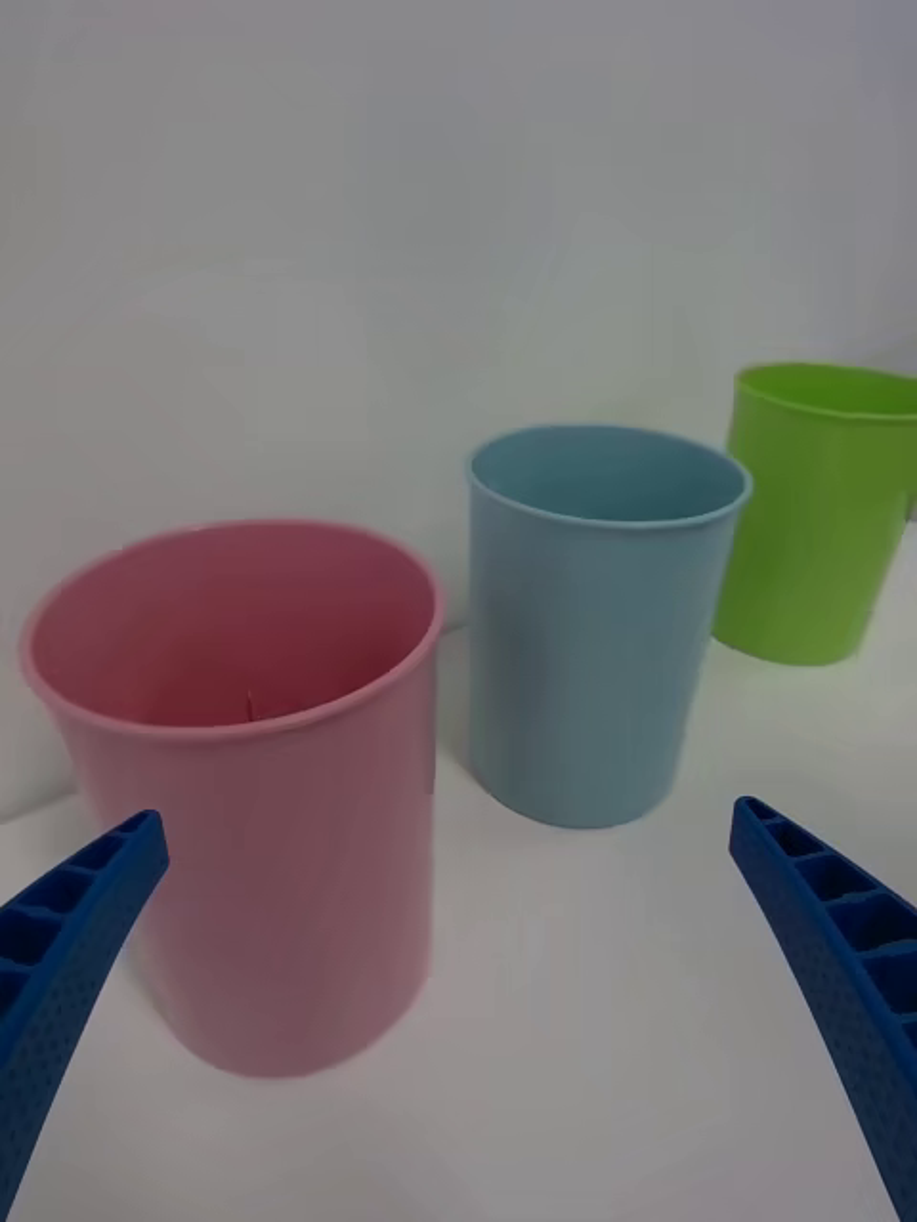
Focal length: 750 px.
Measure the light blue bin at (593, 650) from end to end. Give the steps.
True size ~ 26.9 cm
Edges: (607, 827), (609, 426)
Apparent size = sqrt((609 - 607)**2 + (827 - 426)**2) = 401 px
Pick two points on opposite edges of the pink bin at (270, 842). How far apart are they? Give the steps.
True size ~ 26.9 cm
Edges: (193, 530), (382, 1032)
Apparent size = sqrt((382 - 193)**2 + (1032 - 530)**2) = 536 px
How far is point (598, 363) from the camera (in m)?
0.66
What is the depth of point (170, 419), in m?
0.46
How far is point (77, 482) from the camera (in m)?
0.45
